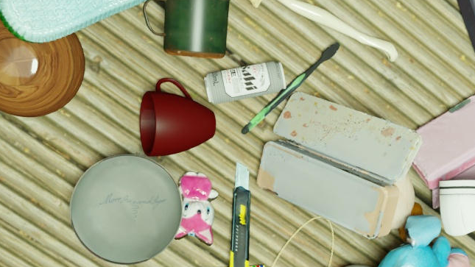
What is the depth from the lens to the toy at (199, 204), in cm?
94.6
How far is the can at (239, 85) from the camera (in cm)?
93.2
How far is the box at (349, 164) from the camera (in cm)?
90.5
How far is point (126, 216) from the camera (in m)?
0.895
